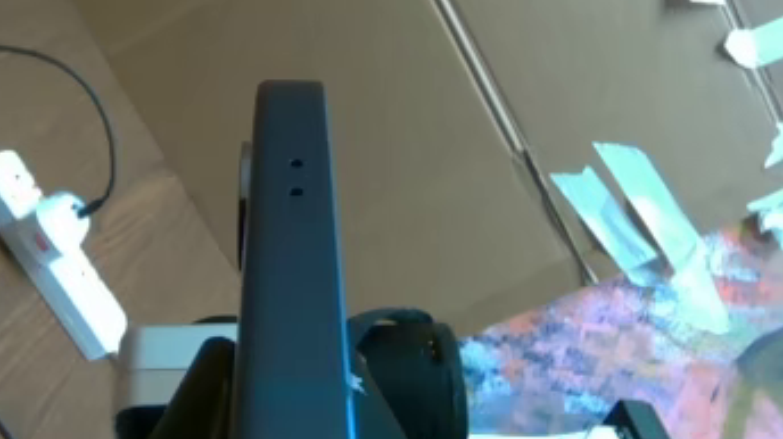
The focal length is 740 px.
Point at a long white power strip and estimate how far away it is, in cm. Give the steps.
Location: (42, 226)
Opposite edges: (27, 272), (87, 230)
Span in pixels = sqrt((87 - 27)^2 + (272 - 230)^2) = 73 px
Actual span: about 6.5 cm
Depth = focal length * actual span / span in pixels = 740 * 6.5 / 73 = 65.9 cm
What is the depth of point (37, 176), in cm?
74.1
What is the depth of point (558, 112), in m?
0.95
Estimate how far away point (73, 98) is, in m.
0.88
